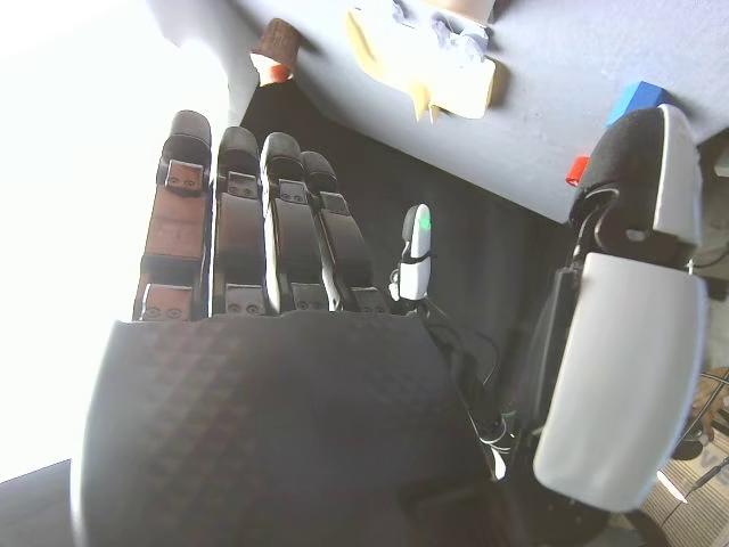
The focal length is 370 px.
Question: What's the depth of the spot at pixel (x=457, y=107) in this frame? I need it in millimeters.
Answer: I'd say 477 mm.

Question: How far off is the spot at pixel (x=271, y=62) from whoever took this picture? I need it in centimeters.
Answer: It's about 48.1 cm away.

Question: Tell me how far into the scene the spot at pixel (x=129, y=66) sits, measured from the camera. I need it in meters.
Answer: The depth is 0.432 m.

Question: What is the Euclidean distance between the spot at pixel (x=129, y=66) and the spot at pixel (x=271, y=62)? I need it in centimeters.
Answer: 17.7 cm

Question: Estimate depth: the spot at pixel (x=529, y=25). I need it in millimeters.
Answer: Maybe 289 mm.

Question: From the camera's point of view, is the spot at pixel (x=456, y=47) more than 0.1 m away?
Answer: Yep.

